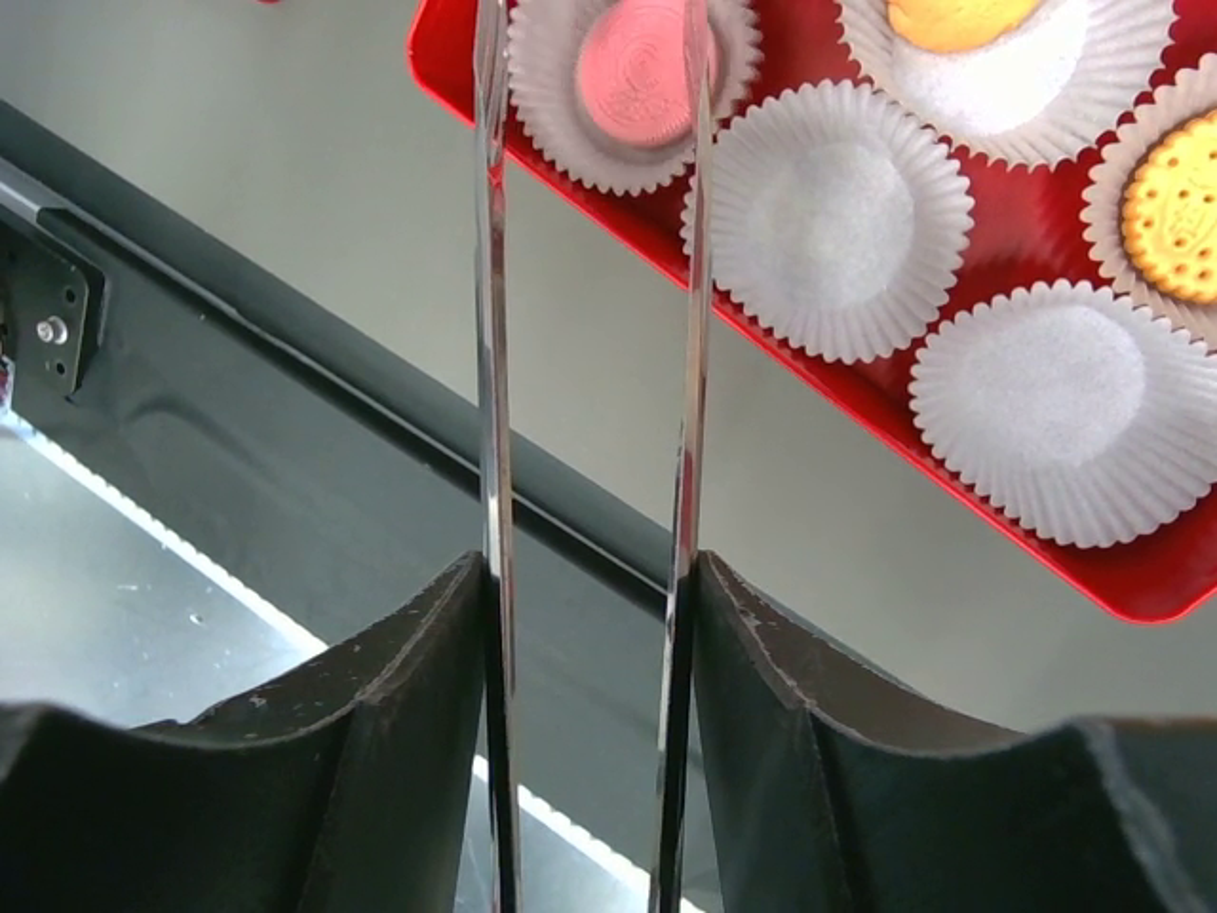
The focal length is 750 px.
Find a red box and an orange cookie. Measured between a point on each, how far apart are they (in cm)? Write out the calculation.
Red box: at (1151, 579), depth ~ 18.8 cm
Orange cookie: at (1168, 223), depth ~ 19.0 cm
Offset in the image plane ~ 9.2 cm
Depth offset = 19.0 - 18.8 = 0.2 cm
Distance = sqrt(offset in the image plane**2 + depth offset**2) = sqrt(9.2**2 + 0.2**2) = 9.2 cm
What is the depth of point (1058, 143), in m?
0.184
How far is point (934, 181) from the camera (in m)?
0.199
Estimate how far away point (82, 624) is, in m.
0.430
